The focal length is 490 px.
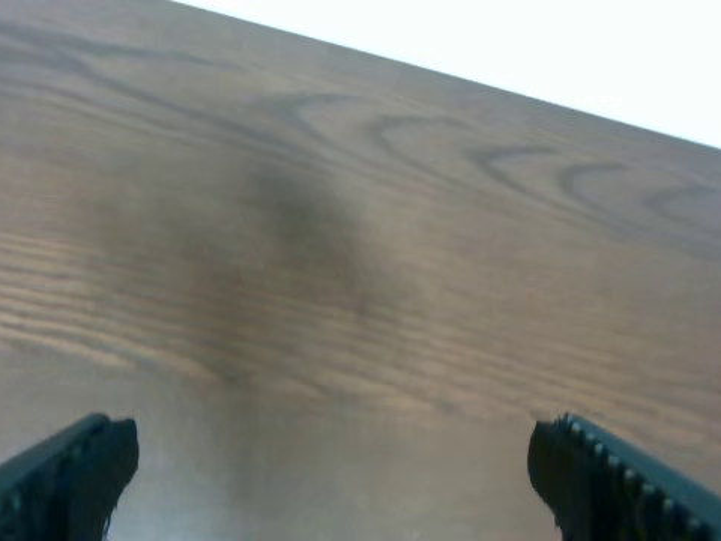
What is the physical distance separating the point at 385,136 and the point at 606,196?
23.9 cm

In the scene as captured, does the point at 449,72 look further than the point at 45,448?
Yes

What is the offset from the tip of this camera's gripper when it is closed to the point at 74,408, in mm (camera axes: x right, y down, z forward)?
(-180, 55, 210)

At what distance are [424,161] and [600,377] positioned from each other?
0.804 feet

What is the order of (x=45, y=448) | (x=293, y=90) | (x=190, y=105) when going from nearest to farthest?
(x=45, y=448), (x=190, y=105), (x=293, y=90)

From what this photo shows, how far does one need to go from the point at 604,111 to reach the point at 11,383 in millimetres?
610

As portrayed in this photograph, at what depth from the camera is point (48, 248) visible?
340 millimetres

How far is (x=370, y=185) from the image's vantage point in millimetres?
437

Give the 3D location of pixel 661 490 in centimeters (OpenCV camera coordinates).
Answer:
(4.0, 3.0, 6.7)

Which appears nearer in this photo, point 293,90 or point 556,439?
point 556,439

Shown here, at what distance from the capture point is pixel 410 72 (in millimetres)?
507

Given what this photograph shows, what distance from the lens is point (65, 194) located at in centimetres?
35.8

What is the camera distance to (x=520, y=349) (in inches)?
16.22

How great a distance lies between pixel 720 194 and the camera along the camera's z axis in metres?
0.561

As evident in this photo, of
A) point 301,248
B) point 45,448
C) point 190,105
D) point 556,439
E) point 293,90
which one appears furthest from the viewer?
point 293,90

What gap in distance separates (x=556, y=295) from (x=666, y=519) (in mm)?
402

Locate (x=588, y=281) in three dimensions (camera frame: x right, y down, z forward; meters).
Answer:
(0.210, 0.010, 0.460)

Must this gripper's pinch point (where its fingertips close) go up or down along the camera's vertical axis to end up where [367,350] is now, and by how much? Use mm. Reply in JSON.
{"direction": "down", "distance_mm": 27}

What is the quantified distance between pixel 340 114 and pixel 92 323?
281mm

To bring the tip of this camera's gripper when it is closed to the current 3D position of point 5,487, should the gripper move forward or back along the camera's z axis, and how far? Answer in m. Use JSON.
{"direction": "back", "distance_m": 0.033}

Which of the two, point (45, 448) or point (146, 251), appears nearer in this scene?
point (45, 448)

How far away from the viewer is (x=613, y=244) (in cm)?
48.7

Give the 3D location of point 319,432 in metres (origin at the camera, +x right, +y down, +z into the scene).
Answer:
(-0.029, 0.113, 0.341)

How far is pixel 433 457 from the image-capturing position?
35.6 cm

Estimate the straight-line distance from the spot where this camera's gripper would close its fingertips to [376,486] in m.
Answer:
0.269

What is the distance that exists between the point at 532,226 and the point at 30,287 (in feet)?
1.378

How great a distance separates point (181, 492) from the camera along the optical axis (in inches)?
11.94
